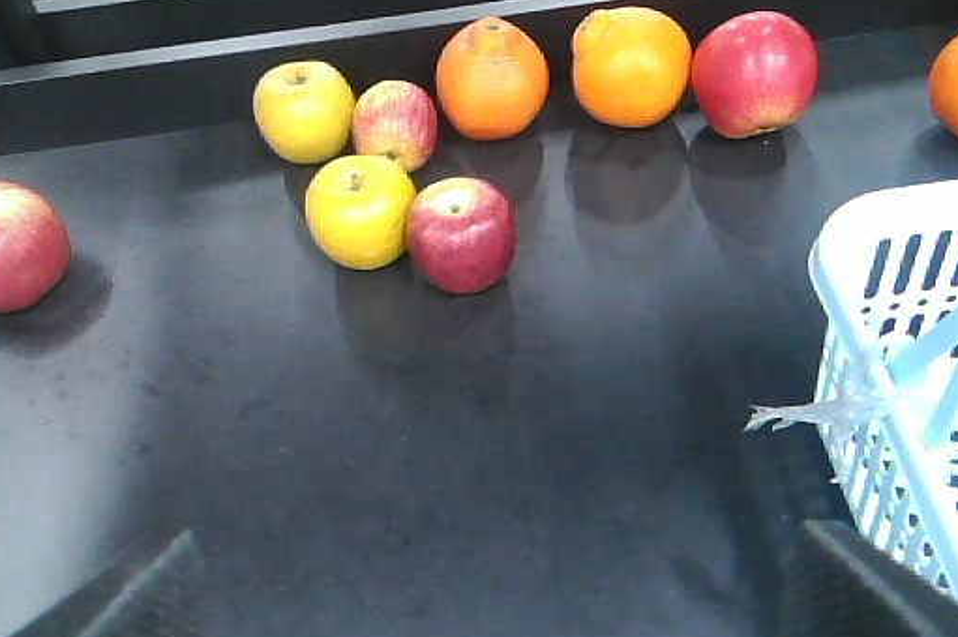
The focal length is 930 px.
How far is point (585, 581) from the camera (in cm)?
51.0
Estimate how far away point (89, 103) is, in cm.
77.5
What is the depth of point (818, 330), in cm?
60.4
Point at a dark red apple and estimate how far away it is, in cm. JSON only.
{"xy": [754, 68], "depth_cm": 67.0}
